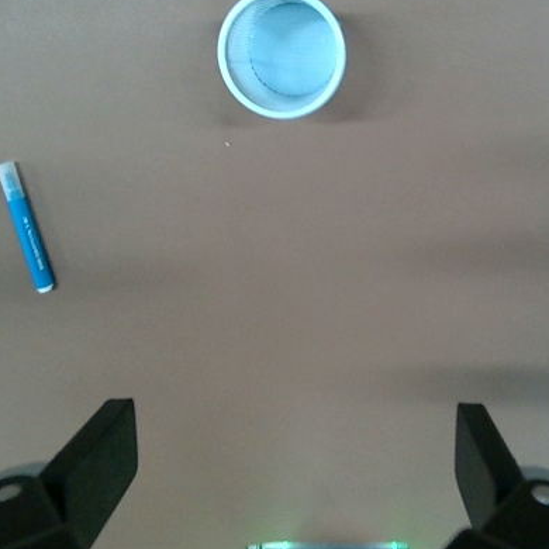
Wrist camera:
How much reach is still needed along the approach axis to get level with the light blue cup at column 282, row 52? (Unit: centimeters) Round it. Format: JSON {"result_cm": 33}
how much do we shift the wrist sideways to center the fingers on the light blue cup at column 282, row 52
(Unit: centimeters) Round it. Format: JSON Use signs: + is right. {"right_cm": -3}
